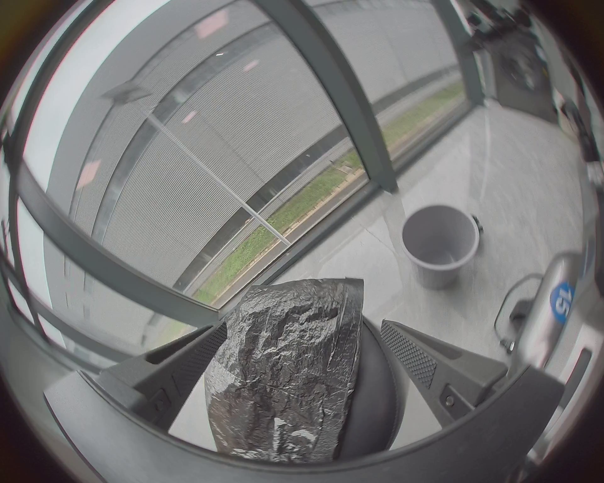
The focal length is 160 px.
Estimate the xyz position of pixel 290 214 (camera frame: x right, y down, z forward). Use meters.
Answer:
(-0.059, -0.155, 0.899)

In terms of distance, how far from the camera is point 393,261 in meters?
0.643

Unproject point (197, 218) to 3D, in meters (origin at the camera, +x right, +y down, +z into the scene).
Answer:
(-0.518, -0.122, 0.722)

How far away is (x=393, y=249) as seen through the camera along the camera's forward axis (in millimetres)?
673

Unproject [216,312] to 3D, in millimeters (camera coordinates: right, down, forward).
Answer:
(-634, 520, 1075)

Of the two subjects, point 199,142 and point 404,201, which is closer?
point 199,142

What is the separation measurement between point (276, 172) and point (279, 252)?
1.592ft

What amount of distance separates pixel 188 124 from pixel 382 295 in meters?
1.057

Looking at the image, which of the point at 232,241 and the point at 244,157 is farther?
the point at 232,241

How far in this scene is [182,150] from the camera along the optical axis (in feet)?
1.767

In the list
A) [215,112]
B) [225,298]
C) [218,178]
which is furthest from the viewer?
[225,298]

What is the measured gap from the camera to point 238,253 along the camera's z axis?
0.918m

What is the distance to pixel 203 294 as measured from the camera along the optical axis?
0.981m

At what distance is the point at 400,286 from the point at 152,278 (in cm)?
132.7

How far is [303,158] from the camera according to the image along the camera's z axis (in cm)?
75.0

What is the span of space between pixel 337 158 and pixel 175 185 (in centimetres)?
81.6

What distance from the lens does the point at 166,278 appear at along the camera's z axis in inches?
32.28

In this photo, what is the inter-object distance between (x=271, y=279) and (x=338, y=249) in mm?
457

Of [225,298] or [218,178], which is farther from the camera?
[225,298]

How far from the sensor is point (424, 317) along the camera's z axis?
1.498 ft

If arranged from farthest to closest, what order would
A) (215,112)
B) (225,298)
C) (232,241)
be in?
(225,298) > (232,241) > (215,112)

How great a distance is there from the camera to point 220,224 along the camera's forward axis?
0.787 metres

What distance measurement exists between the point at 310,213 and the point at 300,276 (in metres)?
0.368
